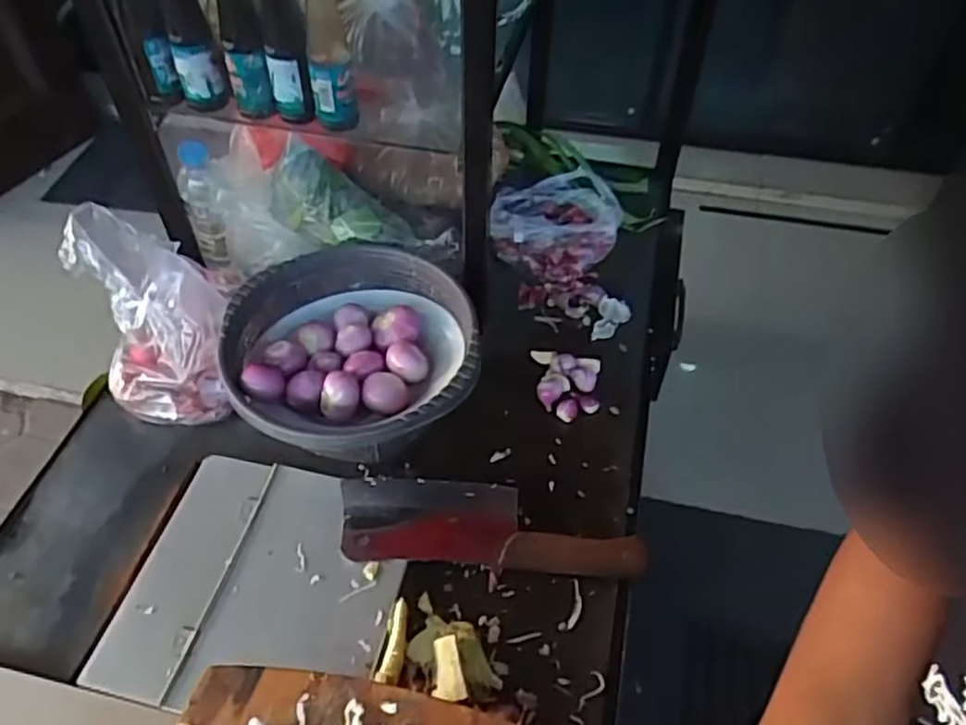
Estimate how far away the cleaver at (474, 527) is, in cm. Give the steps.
Opposite edges: (344, 519), (642, 539)
True span ≈ 28.5 cm
Span in pixels = √((642 − 344)² + (539 − 519)²) = 299 px
Focal length ≈ 720 px
Distance = focal length × true span / span in pixels = 720 × 28.5 / 299 = 68.6 cm
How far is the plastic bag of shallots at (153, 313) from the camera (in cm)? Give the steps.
Opposite edges: (98, 204), (183, 425)
True span ≈ 24.7 cm
Span in pixels = √((183 − 98)² + (425 − 204)²) = 237 px
Distance = focal length × true span / span in pixels = 720 × 24.7 / 237 = 75.0 cm
